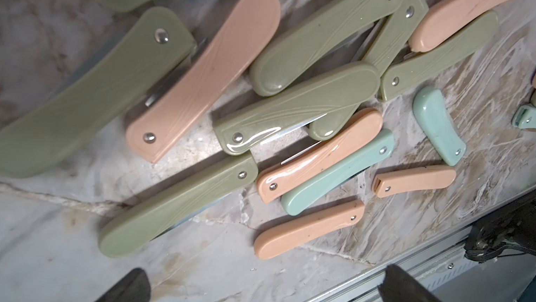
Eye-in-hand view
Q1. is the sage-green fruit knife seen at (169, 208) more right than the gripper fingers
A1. No.

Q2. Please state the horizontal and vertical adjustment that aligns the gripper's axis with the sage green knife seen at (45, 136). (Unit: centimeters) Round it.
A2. 9 centimeters left; 5 centimeters up.

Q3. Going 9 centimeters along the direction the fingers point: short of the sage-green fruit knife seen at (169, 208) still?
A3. No.

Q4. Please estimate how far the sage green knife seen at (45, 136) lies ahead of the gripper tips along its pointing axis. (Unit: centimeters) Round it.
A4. 3 centimeters.

